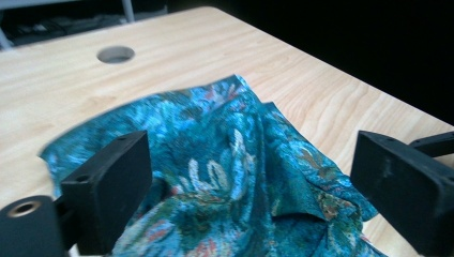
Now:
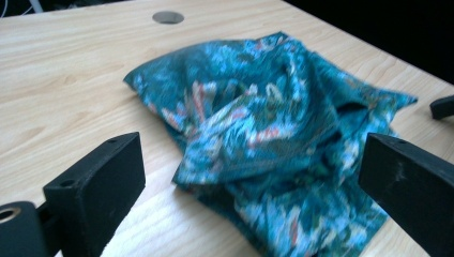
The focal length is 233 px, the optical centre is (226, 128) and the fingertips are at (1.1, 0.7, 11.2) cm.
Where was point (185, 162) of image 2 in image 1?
out of view
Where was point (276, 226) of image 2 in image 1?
out of view
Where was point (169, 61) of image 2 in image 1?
[86, 137]
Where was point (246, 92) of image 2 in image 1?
[174, 187]
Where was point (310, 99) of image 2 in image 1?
[255, 196]
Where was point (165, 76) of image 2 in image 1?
[81, 157]
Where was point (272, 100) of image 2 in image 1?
[203, 205]
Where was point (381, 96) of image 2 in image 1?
[343, 202]
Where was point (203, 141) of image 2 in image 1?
out of view
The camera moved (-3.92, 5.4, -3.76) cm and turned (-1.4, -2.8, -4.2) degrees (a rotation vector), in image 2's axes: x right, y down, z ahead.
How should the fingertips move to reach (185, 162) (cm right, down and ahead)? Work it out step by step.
In image 1: out of view, so can't triangulate
Estimated depth: about 15.5 cm
Right of the camera = (x - centre x) * depth / focal length = (185 - 226) * 15.5 / 233 = -2.7 cm
Down from the camera = (y - centre y) * depth / focal length = (162 - 128) * 15.5 / 233 = 2.3 cm
From the fingertips = (right, down, depth) - fingertips = (-2.7, 2.3, 15.5) - (1.1, 0.7, 11.2) = (-3.8, 1.6, 4.3) cm
Is that point where the fingertips would close? no
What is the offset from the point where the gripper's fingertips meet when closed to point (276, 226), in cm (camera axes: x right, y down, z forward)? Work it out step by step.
In image 1: out of view, so can't triangulate
Estimated depth: about 13.4 cm
Right of the camera = (x - centre x) * depth / focal length = (276 - 226) * 13.4 / 233 = 2.9 cm
Down from the camera = (y - centre y) * depth / focal length = (226 - 128) * 13.4 / 233 = 5.6 cm
From the fingertips = (right, down, depth) - fingertips = (2.9, 5.6, 13.4) - (1.1, 0.7, 11.2) = (1.8, 4.9, 2.2) cm
Is that point where the fingertips would close? no
